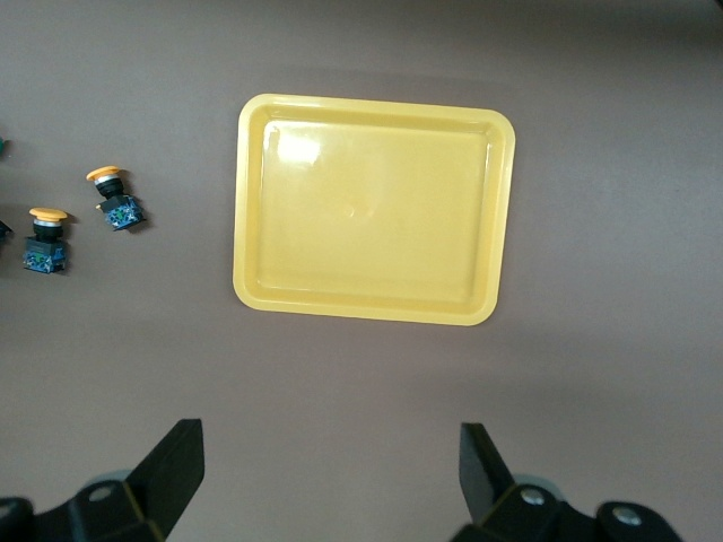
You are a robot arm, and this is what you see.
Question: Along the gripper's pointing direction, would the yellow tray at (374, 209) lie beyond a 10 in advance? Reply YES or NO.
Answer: YES

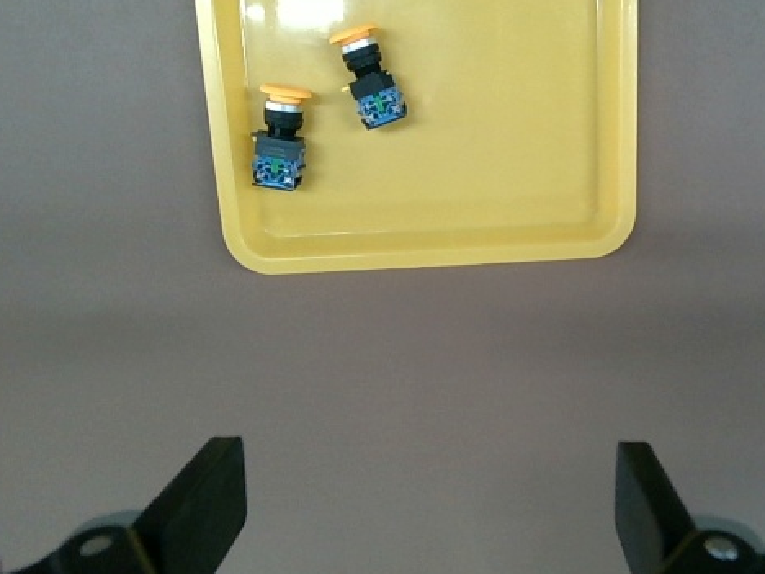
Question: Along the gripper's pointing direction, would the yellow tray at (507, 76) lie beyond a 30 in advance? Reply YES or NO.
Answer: NO

